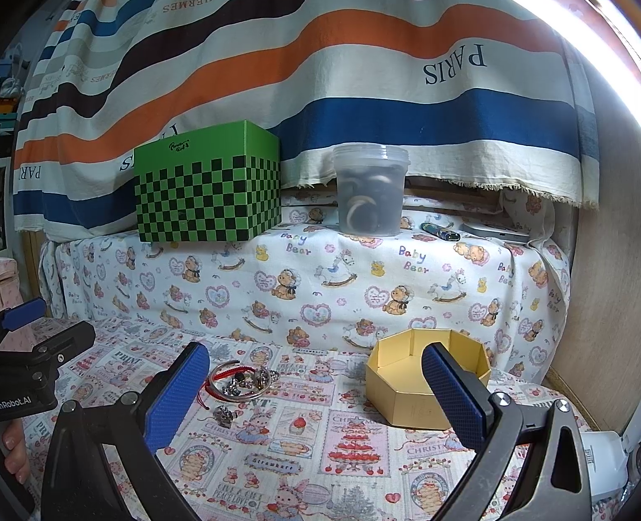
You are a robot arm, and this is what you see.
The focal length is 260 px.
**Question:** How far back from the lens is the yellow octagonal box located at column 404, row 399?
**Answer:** The camera is 17.2 centimetres from the yellow octagonal box located at column 404, row 399.

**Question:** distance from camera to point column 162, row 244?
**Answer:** Estimated at 30.6 centimetres.

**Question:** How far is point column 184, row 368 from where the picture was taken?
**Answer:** About 8.0 centimetres from the camera.

